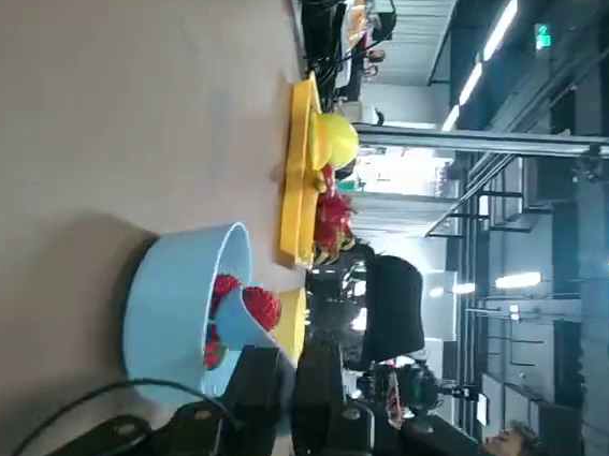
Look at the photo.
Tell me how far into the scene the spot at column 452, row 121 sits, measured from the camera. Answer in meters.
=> About 6.140 meters.
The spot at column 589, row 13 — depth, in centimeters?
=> About 396.6 centimeters.
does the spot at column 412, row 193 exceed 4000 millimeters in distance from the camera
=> Yep.
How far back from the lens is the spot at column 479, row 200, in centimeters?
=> About 682.5 centimeters.
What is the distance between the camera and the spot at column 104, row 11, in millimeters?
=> About 196 millimeters.
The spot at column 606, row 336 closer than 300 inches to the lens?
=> Yep.
